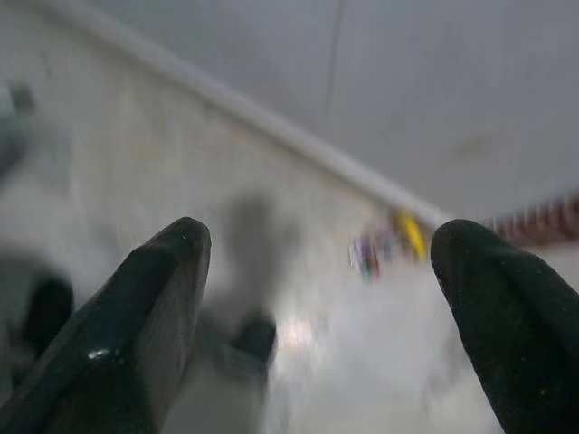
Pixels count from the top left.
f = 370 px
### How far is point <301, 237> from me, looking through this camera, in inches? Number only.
25.4

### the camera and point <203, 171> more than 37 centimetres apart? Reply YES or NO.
YES.

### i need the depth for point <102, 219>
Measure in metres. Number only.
0.645

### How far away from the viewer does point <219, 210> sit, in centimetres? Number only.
64.3

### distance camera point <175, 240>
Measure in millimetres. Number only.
81

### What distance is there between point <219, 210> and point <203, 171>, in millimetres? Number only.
74

